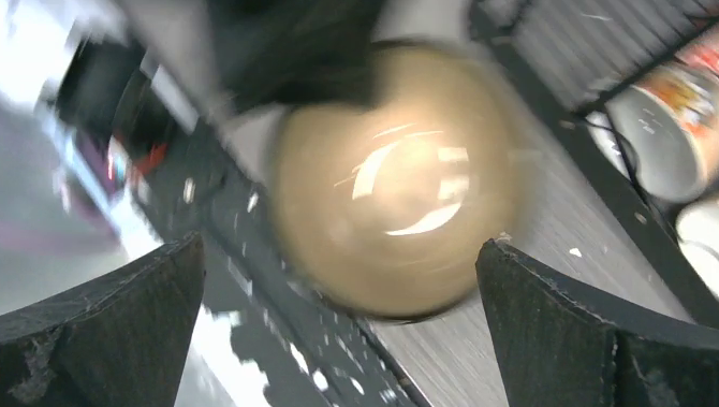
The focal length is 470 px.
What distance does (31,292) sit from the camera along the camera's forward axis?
0.45 m

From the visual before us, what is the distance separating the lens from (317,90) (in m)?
0.20

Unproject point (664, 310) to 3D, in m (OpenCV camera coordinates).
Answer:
(0.275, 0.097, 0.423)

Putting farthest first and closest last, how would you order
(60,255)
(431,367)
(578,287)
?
(60,255) > (431,367) > (578,287)

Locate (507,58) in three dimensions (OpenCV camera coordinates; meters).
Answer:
(0.136, -0.134, 0.427)

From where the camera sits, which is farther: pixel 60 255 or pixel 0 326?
pixel 60 255

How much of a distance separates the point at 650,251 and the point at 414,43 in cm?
31.1

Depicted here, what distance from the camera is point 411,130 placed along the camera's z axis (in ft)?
0.76

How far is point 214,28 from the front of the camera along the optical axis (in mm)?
152

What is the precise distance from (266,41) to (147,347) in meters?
0.09

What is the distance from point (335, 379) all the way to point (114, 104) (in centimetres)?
29.6

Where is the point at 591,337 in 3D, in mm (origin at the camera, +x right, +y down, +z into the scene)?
(41, 23, 82)

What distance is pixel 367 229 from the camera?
0.23 metres

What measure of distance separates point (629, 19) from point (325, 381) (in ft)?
1.53

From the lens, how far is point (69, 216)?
459 millimetres

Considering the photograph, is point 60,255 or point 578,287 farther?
point 60,255

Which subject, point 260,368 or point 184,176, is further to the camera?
point 184,176

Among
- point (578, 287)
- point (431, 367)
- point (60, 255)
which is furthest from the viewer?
point (60, 255)

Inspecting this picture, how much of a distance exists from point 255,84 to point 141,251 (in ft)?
1.17

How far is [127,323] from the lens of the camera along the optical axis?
0.317ft

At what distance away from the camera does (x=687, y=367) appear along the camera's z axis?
0.196ft

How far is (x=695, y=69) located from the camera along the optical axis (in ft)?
1.18

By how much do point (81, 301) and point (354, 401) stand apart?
367mm
